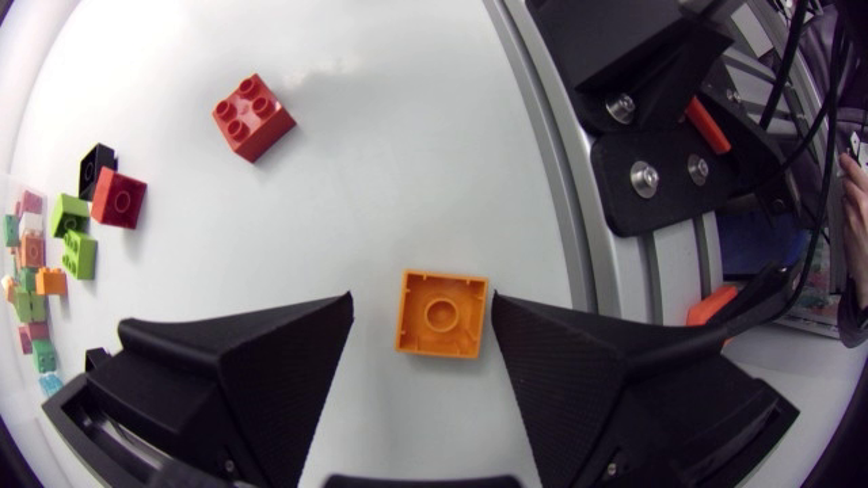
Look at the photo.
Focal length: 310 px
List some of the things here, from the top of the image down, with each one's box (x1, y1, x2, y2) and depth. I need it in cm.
- red toy brick: [213, 75, 296, 163], 12.4 cm
- orange toy brick: [395, 270, 488, 359], 11.3 cm

